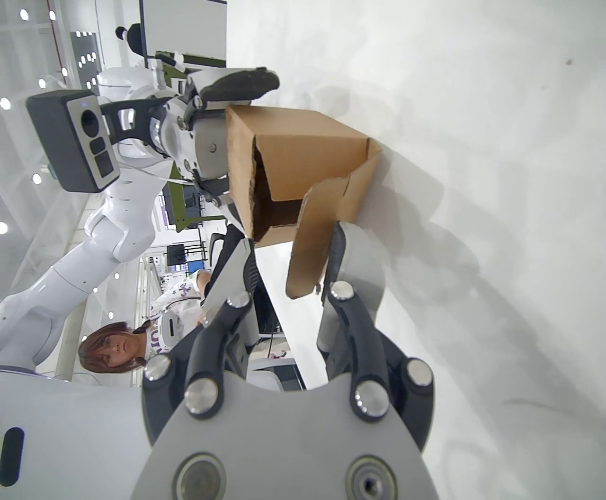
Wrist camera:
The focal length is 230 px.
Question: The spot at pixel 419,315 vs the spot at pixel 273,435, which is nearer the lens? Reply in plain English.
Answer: The spot at pixel 273,435.

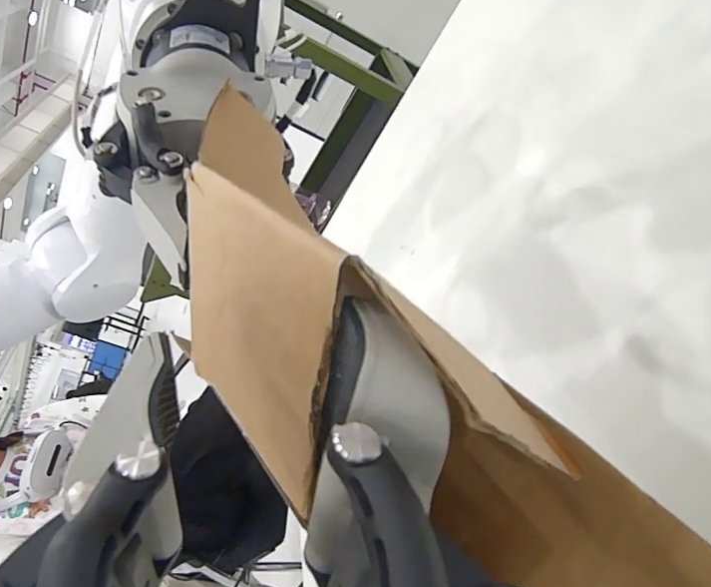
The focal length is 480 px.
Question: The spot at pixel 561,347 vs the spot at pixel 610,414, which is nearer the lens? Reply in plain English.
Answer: The spot at pixel 610,414.

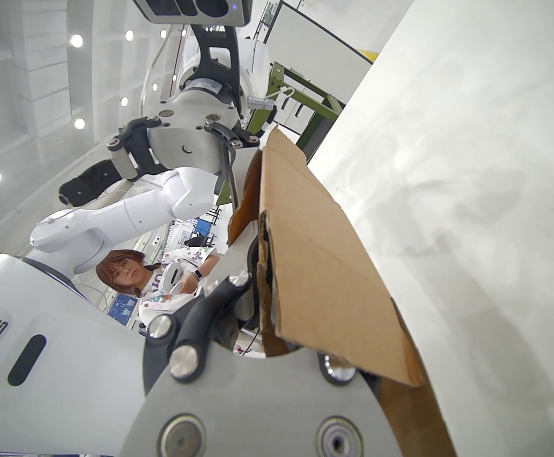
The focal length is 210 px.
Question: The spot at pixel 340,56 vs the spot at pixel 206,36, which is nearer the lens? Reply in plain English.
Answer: The spot at pixel 206,36.

